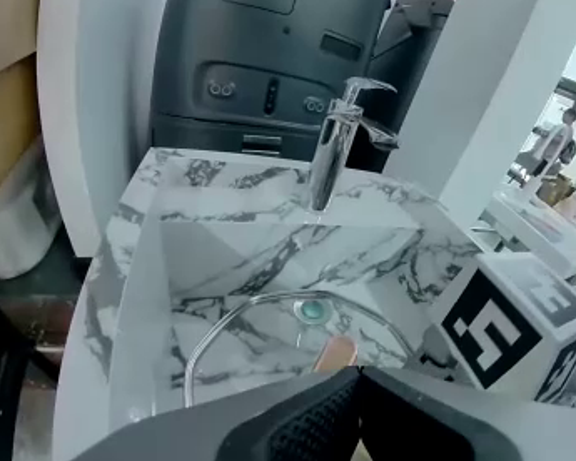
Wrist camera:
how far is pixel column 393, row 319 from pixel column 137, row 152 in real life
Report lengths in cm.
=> about 100.6 cm
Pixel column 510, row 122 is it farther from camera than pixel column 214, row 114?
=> nope
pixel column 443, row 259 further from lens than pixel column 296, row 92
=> nope
